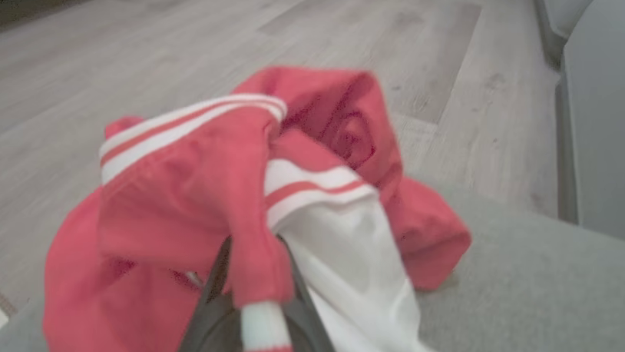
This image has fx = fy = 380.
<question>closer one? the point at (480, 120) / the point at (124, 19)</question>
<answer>The point at (480, 120)</answer>
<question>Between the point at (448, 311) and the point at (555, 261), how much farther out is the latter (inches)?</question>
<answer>Approximately 1.6 in</answer>
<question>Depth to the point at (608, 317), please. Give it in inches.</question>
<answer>Approximately 7.5 in</answer>
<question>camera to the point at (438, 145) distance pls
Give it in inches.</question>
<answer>Approximately 38.4 in</answer>
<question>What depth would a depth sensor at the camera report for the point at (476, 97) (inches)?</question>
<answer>Approximately 47.0 in</answer>
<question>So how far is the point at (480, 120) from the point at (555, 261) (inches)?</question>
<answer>Approximately 37.4 in</answer>
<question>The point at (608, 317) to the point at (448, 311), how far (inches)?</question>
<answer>Approximately 3.1 in</answer>
